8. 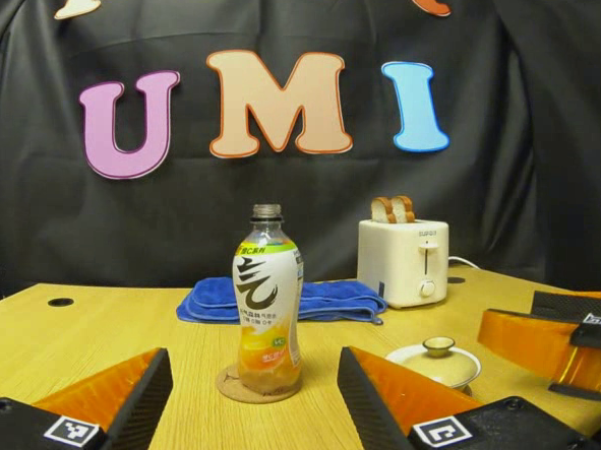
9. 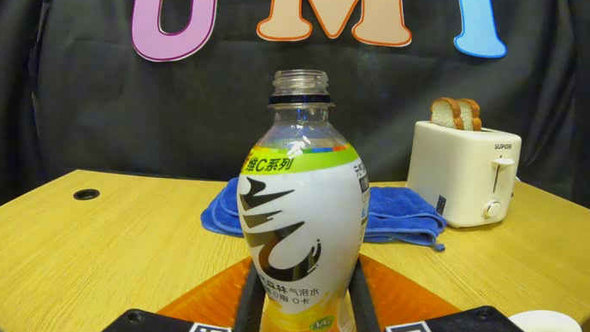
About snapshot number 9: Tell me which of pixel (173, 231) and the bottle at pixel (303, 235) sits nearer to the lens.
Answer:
The bottle at pixel (303, 235).
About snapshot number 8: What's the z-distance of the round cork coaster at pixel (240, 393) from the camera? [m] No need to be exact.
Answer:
~0.28 metres.
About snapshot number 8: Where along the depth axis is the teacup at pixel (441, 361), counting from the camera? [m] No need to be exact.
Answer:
~0.23 metres.
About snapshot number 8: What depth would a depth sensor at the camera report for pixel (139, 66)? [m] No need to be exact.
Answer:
~0.70 metres.
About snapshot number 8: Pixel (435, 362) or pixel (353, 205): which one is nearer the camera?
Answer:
Pixel (435, 362).
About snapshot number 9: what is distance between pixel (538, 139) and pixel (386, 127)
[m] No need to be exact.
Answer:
~0.48 metres.
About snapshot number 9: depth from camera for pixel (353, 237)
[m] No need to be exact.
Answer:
~0.11 metres.
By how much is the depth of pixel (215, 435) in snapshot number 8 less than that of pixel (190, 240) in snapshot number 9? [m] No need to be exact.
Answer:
0.12 metres.
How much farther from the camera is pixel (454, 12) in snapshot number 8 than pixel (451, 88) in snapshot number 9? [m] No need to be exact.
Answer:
0.26 metres.
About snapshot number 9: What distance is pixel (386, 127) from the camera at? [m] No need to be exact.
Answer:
~0.59 metres.
